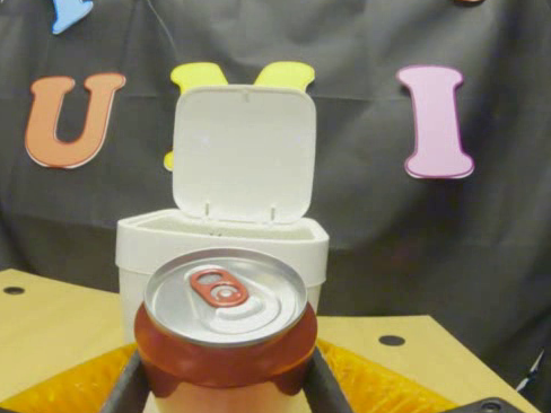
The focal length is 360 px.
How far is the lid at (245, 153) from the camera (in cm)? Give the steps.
Actual size ≈ 19.4 cm
Opposite edges: (173, 149), (314, 157)
Size in the image = √((314 − 173)² + (157 − 149)²) = 141 px
Distance = focal length × actual size ÷ size in the image = 360 × 19.4 ÷ 141 = 49.5 cm
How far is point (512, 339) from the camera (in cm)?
65.2
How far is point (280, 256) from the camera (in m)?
0.293
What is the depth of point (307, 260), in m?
0.297
